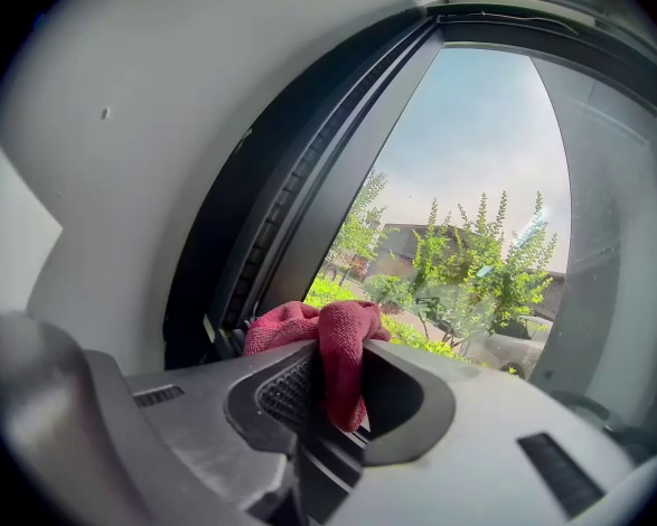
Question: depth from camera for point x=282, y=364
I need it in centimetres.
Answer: 7 cm

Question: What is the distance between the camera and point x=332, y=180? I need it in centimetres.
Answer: 15 cm

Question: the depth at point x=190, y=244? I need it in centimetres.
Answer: 12 cm

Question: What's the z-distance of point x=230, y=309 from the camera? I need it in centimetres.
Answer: 13 cm

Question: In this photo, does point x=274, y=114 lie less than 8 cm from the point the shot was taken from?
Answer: No

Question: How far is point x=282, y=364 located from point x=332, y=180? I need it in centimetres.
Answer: 15 cm

